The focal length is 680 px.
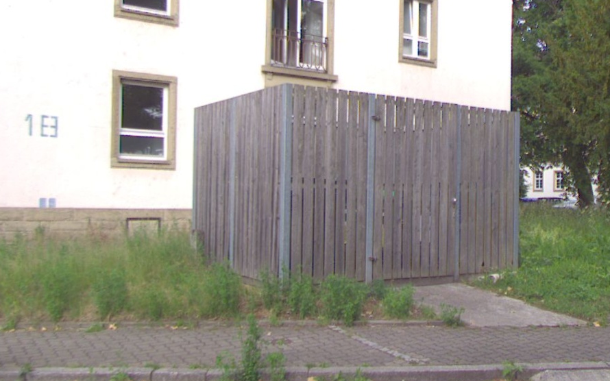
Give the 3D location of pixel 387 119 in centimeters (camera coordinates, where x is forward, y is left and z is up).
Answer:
(914, -112, 92)

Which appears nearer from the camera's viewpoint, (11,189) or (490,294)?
(490,294)

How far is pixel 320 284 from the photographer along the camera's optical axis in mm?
7685

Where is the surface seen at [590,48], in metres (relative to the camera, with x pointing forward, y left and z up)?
(22.64, -9.90, 4.75)

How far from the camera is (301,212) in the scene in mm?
8531

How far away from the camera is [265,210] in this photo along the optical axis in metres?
8.88

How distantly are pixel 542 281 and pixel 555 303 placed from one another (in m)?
0.75

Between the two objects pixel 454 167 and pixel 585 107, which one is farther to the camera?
pixel 585 107

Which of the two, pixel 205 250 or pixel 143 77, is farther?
pixel 143 77

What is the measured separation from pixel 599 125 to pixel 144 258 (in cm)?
1737

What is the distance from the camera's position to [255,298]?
798 centimetres

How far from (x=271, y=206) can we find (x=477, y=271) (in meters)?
3.33

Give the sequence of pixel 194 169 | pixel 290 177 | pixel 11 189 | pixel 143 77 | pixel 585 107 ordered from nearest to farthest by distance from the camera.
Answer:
pixel 290 177, pixel 194 169, pixel 11 189, pixel 143 77, pixel 585 107

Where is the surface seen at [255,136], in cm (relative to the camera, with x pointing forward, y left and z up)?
(919, 64, 69)

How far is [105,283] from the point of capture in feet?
25.6

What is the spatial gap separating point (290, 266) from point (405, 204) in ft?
6.34

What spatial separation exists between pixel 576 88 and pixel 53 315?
1965cm

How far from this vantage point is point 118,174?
16.9 m

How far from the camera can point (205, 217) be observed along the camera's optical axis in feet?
35.4

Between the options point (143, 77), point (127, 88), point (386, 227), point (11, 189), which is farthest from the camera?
point (127, 88)

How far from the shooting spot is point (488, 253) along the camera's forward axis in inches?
394

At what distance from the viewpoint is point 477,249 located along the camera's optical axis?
9.94 metres

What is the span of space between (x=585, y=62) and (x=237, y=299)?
19643mm
